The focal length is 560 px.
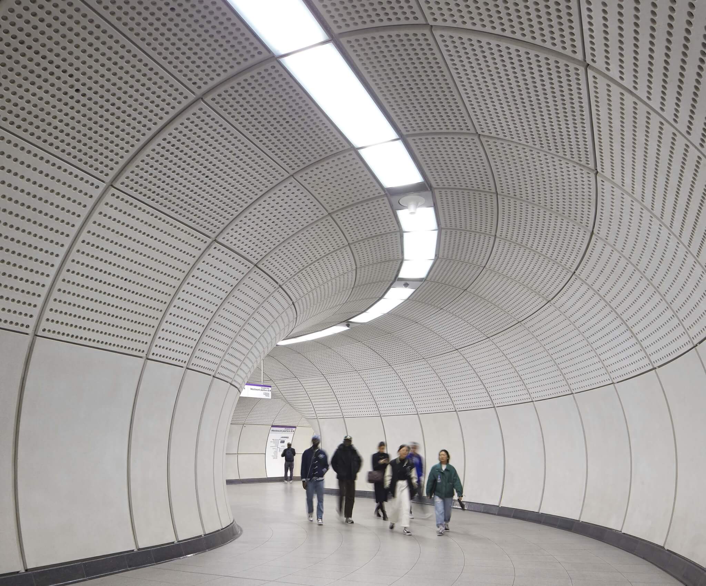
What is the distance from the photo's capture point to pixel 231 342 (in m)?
10.1

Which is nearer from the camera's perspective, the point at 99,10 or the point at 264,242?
the point at 99,10

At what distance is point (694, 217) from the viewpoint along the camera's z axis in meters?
5.68

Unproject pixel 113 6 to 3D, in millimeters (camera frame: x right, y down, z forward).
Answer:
(-1916, -2292, 4477)

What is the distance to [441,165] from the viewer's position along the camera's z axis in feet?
25.0

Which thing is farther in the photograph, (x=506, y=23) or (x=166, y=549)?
(x=166, y=549)

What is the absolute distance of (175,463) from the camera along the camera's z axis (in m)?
8.88

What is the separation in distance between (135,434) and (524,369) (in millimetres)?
10263

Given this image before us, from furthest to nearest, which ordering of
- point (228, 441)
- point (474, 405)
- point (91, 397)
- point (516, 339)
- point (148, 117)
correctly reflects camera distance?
1. point (228, 441)
2. point (474, 405)
3. point (516, 339)
4. point (91, 397)
5. point (148, 117)

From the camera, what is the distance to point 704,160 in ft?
15.9

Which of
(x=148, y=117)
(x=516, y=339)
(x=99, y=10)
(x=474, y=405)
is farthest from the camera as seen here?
(x=474, y=405)

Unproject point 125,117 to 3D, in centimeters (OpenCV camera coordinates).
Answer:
(-225, -173, 552)

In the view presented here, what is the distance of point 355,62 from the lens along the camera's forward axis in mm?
5547

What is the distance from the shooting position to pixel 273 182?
7.42 m

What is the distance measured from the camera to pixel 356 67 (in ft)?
18.4

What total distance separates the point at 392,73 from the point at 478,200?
330 cm

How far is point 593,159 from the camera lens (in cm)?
632

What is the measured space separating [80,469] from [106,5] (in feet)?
17.5

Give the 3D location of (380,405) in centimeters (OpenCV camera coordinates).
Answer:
(107, 439, 2183)

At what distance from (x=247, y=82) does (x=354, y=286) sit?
7.38 meters

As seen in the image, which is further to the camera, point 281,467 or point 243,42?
point 281,467

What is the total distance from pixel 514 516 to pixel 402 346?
5997mm

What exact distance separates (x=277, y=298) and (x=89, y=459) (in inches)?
181
